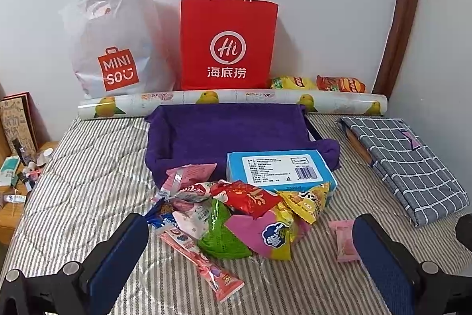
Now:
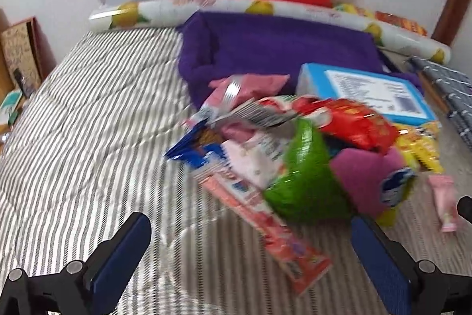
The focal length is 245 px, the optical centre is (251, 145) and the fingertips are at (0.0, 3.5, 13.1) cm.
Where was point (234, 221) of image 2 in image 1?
[181, 258]
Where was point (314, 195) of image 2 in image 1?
[223, 242]
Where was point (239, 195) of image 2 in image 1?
[180, 243]
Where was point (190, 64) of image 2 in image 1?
[153, 157]
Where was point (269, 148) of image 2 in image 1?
[202, 214]
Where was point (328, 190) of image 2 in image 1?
[230, 239]
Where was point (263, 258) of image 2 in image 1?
[199, 279]
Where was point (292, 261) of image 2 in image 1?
[213, 281]
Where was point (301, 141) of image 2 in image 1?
[213, 211]
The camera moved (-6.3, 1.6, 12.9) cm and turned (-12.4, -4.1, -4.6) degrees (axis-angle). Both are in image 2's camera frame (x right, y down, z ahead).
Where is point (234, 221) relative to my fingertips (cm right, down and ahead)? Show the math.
Same point in image 1: (181, 258)
Lens distortion: too large to triangulate
Depth by eye ≈ 18.4 cm
Right of the camera ≈ -1.3 cm
Down from the camera ≈ 5.9 cm
From the fingertips = (right, down, depth) - fingertips = (-1.3, 5.9, 18.4) - (0.0, 3.5, 13.1) = (-1.3, 2.4, 5.3) cm
Would the fingertips close on that exact spot? no
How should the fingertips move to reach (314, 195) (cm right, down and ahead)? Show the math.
Same point in image 1: (223, 242)
Lens distortion: small
Without the rotation = (223, 242) rotated by (12.4, 4.1, 4.6) degrees = (237, 183)
Shift in x = 237 - 314 = -77 px
Pixels from centre = 237 - 251 = -14 px
Depth = (focal length × move right - pixels from centre × move ahead) / shift = (245 × (-6.3) - (-14) × 12.9) / (-77) = (-1543.5 - (-180.6)) / (-77) = -1362.9 / (-77) = 17.7 cm
Right of the camera ≈ 4.8 cm
Down from the camera ≈ 3.8 cm
From the fingertips = (right, down, depth) - fingertips = (4.8, 3.8, 17.7) - (0.0, 3.5, 13.1) = (4.8, 0.3, 4.6) cm
Would the fingertips close on that exact spot? no
